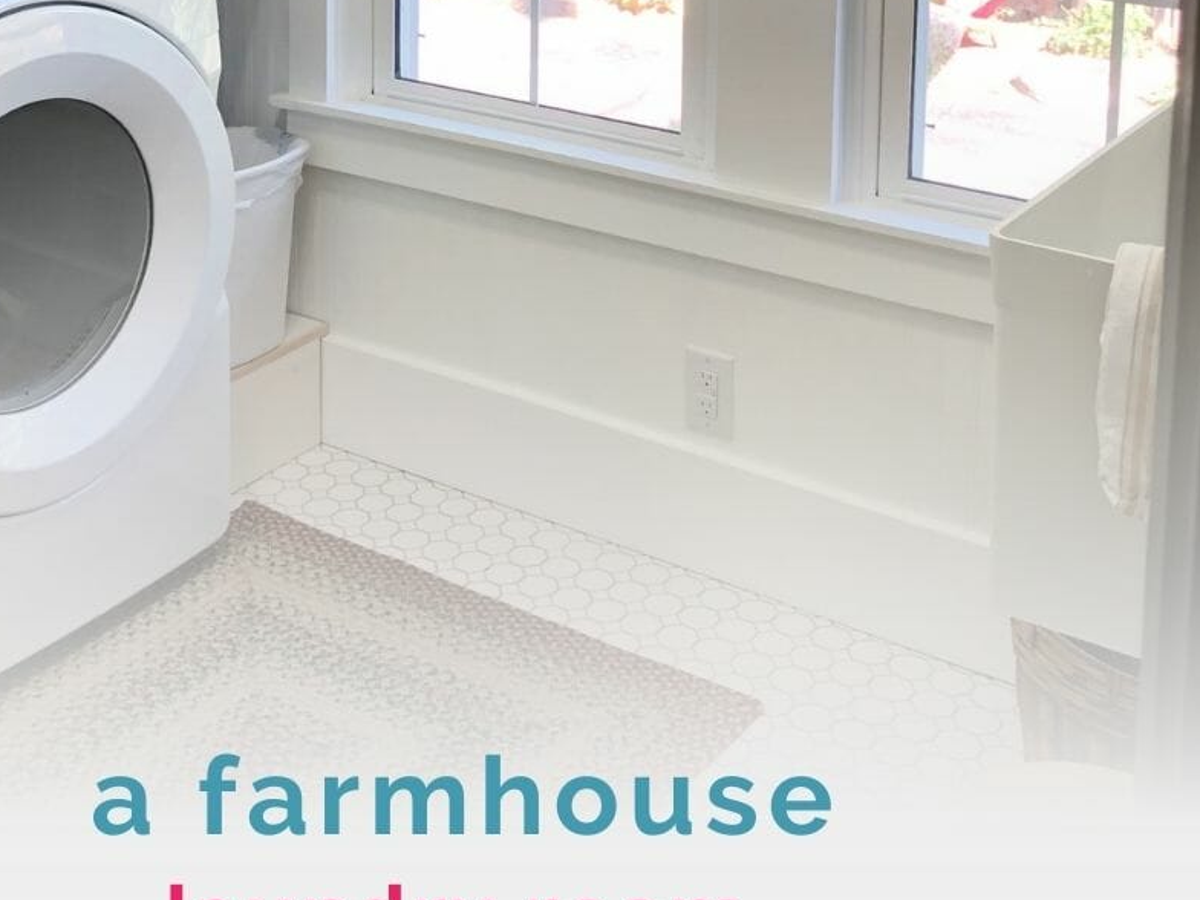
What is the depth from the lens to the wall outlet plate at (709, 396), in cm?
295.9
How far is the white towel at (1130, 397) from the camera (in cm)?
156.4
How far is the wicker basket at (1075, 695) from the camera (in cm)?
202.1
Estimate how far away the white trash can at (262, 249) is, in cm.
321.9
